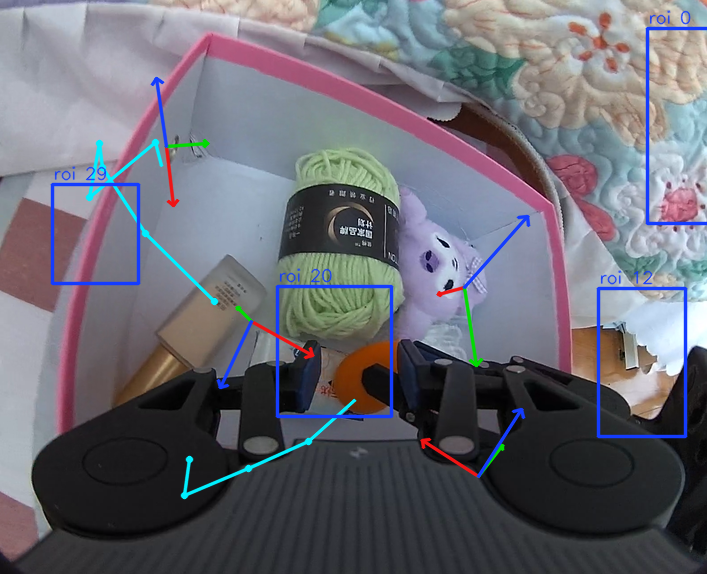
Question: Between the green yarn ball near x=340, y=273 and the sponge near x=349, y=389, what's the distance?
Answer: 7.0 centimeters

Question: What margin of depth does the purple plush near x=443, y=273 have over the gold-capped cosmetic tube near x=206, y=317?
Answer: 5.8 centimeters

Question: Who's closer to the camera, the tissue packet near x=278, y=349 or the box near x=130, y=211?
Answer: the box

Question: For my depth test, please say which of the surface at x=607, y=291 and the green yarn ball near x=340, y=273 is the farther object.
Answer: the surface at x=607, y=291

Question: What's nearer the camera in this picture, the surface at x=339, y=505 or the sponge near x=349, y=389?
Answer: the surface at x=339, y=505

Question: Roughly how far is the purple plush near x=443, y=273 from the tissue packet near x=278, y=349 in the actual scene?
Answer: 12.3 centimeters

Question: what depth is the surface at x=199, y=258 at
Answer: 20.6 centimeters

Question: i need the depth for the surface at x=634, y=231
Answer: 21.9 centimeters

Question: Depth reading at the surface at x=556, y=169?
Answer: 22.7 centimeters

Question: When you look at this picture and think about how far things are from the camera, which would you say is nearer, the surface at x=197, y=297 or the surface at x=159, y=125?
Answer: the surface at x=159, y=125

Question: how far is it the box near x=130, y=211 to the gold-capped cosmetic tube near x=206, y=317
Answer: 7.3 centimeters

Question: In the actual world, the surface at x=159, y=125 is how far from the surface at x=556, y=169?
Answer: 27.9 centimeters

